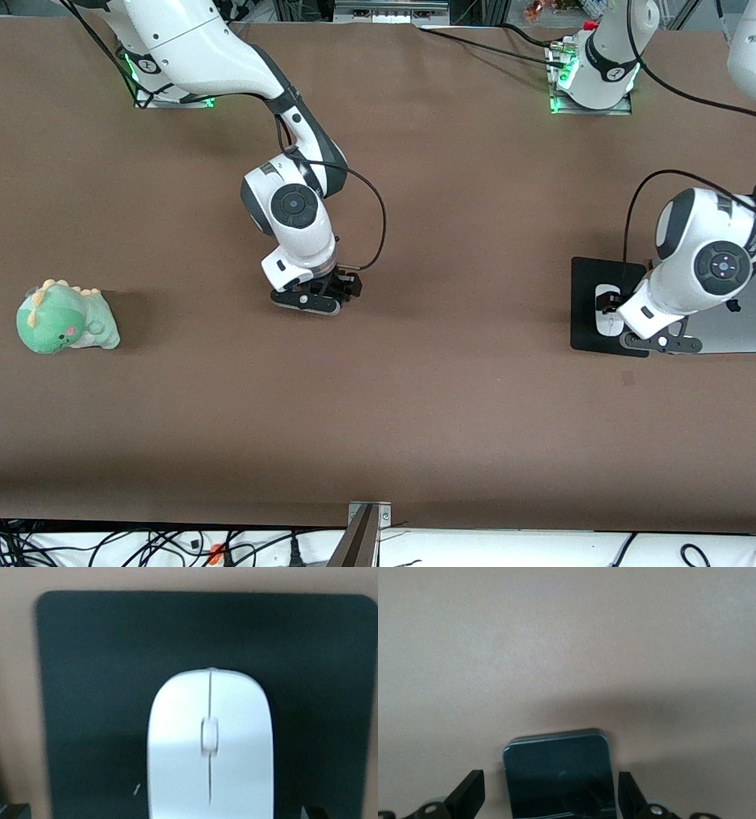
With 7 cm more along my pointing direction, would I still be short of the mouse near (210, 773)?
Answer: no
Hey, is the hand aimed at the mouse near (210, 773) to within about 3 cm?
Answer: yes
